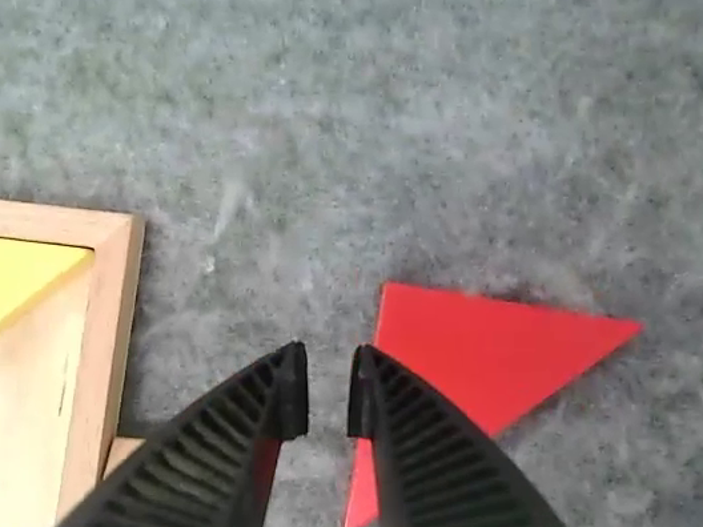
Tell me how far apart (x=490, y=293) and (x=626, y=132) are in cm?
5.9

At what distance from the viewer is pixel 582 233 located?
166 millimetres

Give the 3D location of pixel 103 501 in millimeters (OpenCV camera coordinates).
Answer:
(-35, 33, 84)

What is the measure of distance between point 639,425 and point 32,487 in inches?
6.58

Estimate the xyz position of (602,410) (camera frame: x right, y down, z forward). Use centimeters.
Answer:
(6.7, 3.9, 16.1)

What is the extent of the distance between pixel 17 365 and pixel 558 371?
0.491ft

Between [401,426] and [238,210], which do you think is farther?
[238,210]

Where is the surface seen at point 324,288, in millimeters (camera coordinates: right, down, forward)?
(-8, 7, 171)

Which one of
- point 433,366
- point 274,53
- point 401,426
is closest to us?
point 401,426

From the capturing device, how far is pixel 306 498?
0.165 meters

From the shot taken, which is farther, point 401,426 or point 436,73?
point 436,73

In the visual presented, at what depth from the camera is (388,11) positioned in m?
0.177

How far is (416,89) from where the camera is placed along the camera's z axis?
0.571 feet

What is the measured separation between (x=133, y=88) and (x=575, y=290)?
141mm

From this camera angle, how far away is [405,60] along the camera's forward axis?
17.5cm

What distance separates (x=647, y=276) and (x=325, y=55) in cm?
11.0

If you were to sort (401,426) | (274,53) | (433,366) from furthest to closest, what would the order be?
1. (274,53)
2. (433,366)
3. (401,426)

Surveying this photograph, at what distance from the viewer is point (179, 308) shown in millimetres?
173

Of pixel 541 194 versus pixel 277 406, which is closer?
pixel 277 406

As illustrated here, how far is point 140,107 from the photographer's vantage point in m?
0.180

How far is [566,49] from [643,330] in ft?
0.267

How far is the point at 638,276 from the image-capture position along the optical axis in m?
0.164

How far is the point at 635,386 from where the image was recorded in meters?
0.161
